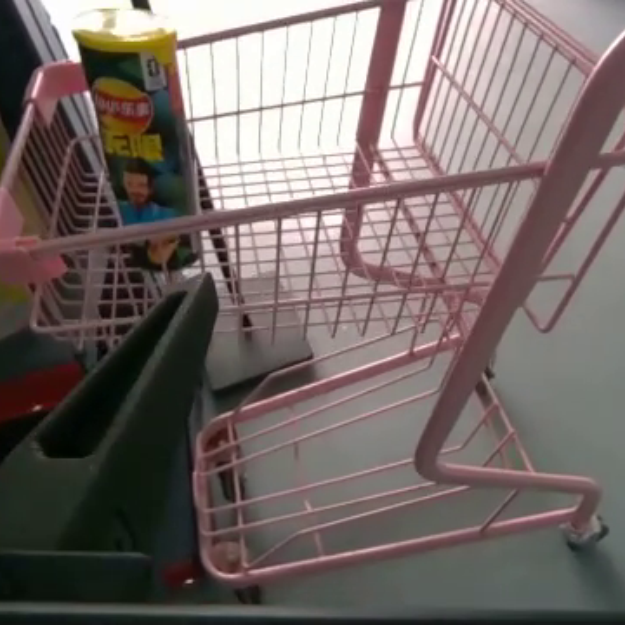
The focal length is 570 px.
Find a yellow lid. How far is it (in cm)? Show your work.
Position in the image: (110, 28)
Edges: (73, 30), (174, 30)
Apparent span = 174 - 73 = 101 px
Real span: about 6.3 cm
Distance from the camera = focal length * real span / apparent span = 570 * 6.3 / 101 = 35.6 cm
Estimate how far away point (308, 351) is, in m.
1.190
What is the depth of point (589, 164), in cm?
35.8
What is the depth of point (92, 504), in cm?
7.2
